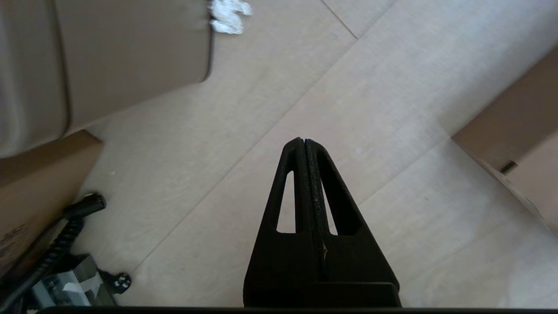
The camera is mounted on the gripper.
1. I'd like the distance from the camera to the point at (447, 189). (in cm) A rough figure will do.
49
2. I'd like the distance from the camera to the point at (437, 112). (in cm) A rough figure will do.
44
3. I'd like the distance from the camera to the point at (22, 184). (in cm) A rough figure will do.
39
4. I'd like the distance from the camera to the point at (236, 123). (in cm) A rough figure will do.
47
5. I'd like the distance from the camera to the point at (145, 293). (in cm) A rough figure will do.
64
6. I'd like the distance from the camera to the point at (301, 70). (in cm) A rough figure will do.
43
